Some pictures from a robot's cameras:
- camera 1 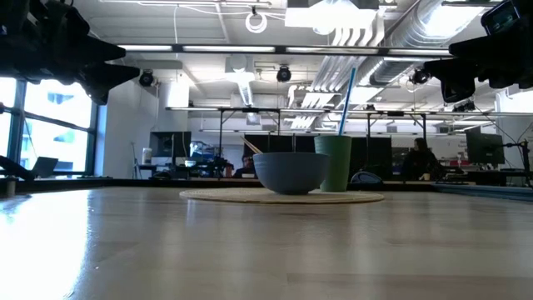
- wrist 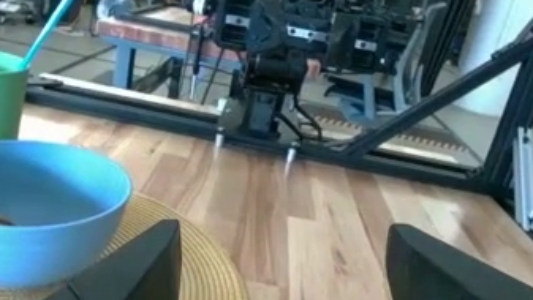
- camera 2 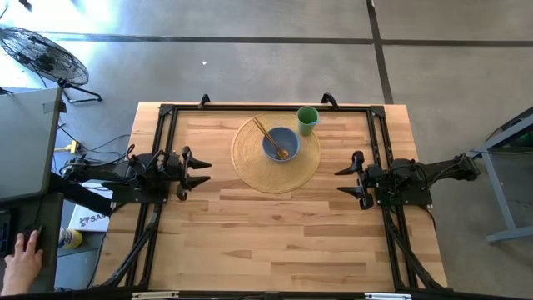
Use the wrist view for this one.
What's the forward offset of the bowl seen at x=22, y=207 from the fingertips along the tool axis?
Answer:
12.1 in
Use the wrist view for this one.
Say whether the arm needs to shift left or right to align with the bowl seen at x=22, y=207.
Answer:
left
